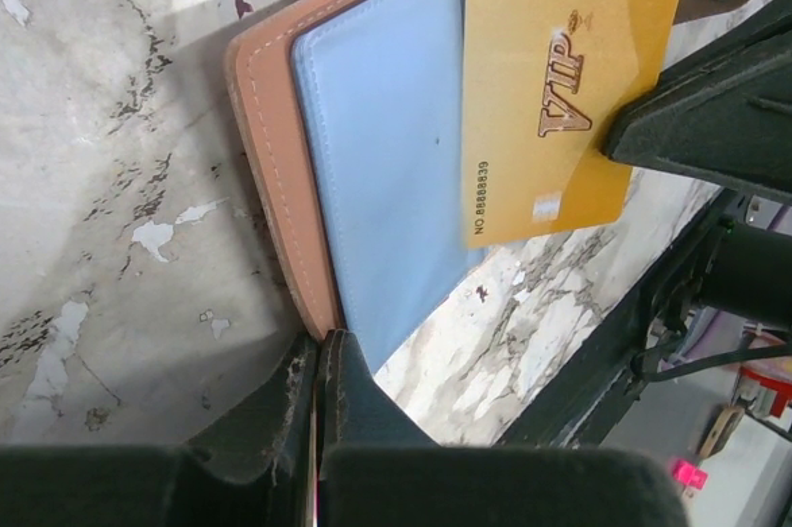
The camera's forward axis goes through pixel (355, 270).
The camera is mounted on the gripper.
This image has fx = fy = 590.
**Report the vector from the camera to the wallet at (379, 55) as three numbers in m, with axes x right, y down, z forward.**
0.005, -0.045, 0.121

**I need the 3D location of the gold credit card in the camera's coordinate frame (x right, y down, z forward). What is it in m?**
0.051, -0.064, 0.137

